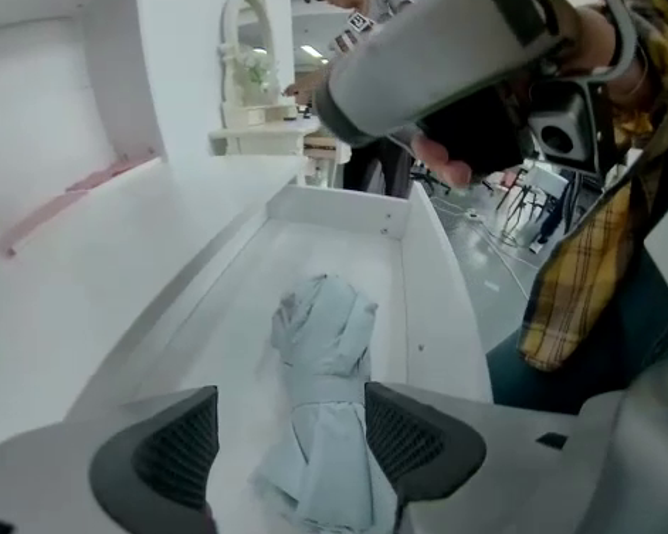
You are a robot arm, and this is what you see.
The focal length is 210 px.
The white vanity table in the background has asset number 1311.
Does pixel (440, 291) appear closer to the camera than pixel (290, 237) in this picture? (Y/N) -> Y
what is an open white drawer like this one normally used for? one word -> storage
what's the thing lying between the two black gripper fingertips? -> a folded light grey-blue umbrella
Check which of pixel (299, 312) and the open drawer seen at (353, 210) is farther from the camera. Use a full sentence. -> From the camera's viewpoint, the farther of pixel (299, 312) and the open drawer seen at (353, 210) is the open drawer seen at (353, 210).
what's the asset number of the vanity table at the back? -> The vanity table's asset number is 1311.
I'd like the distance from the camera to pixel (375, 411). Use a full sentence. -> The distance between the lens and pixel (375, 411) is 8.1 cm.
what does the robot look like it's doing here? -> It seems to be picking up or placing a folded umbrella in an open white drawer.
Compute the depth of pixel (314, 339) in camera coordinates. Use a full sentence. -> The photo places pixel (314, 339) at a depth of 17.2 cm.
